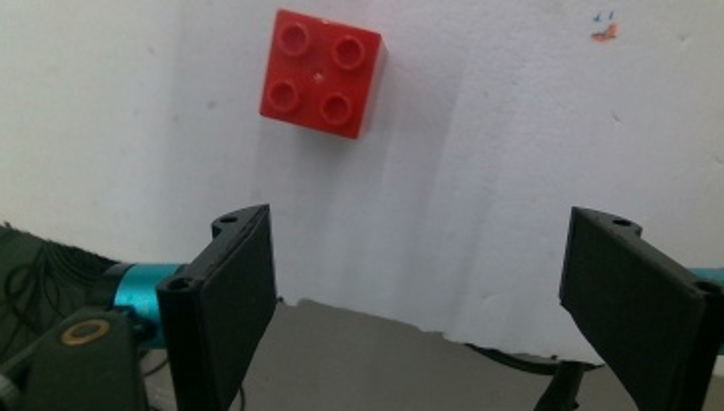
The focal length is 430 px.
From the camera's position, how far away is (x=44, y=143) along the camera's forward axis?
180mm

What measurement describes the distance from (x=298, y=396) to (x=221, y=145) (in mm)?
116

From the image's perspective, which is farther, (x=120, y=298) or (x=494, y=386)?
(x=494, y=386)

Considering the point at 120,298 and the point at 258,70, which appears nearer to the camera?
the point at 120,298

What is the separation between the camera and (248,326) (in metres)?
0.09

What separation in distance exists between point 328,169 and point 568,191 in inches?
3.66

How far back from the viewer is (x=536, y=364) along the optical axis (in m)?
0.18

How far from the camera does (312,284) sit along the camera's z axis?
0.18 metres

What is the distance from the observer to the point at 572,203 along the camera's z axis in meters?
0.16

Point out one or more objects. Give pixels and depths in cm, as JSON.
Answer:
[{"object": "red brick", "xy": [322, 72], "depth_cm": 12.6}]

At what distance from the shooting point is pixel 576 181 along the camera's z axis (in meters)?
0.16

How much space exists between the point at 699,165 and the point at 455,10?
0.354ft

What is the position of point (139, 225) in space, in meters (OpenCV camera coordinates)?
(-0.093, 0.008, 0.183)

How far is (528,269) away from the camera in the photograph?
0.559 feet

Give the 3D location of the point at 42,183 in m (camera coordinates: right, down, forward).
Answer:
(-0.133, -0.009, 0.184)

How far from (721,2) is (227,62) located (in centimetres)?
17.7

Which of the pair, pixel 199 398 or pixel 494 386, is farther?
pixel 494 386

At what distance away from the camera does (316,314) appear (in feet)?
0.60
